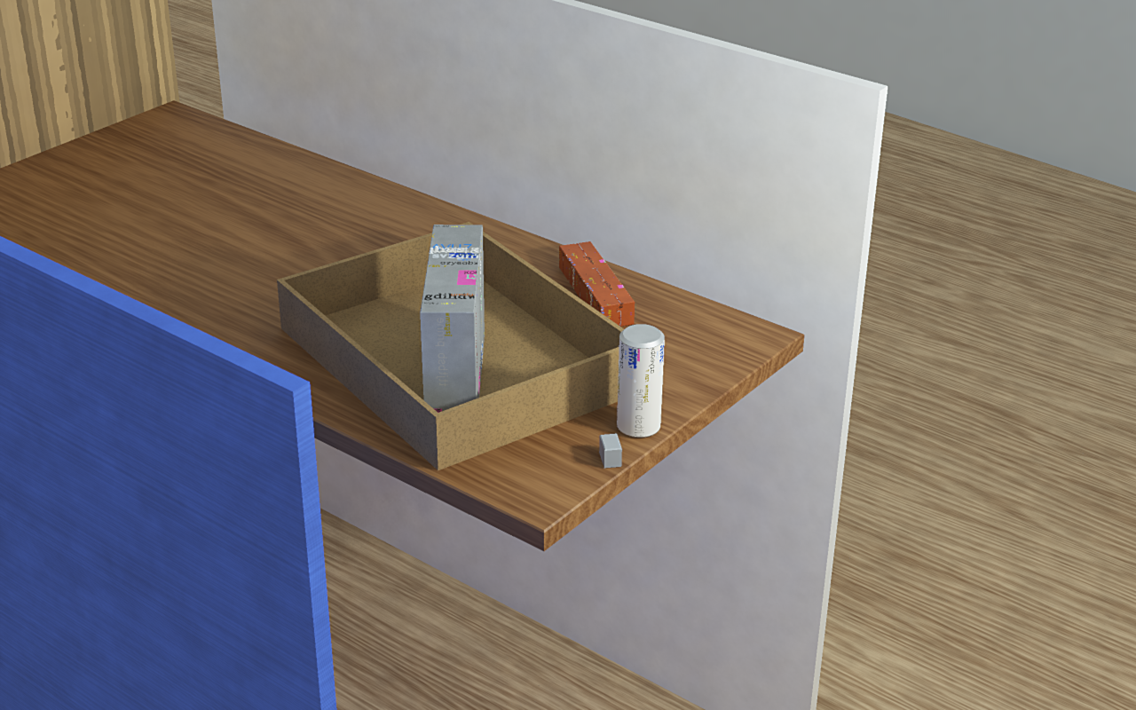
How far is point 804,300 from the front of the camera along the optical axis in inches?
94.59

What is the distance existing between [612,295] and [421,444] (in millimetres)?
404

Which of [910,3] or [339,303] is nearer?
[339,303]

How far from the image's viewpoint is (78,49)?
107.61 inches

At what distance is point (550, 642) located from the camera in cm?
304.9

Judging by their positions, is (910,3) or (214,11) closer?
(214,11)

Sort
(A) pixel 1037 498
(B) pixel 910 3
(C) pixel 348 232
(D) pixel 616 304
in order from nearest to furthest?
(D) pixel 616 304
(C) pixel 348 232
(A) pixel 1037 498
(B) pixel 910 3

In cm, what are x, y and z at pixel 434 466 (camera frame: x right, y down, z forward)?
(-15.8, 13.1, 199.4)

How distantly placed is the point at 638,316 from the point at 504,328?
186mm

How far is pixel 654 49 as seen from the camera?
2.386m

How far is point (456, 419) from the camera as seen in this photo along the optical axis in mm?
1971

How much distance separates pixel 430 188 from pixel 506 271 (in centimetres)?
52.4

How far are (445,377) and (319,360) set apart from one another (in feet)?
0.801

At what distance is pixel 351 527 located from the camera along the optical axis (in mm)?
3334

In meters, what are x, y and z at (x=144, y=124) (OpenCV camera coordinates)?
(-0.712, -0.387, 2.840)

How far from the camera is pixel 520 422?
2.036 meters

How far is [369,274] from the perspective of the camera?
2306 mm
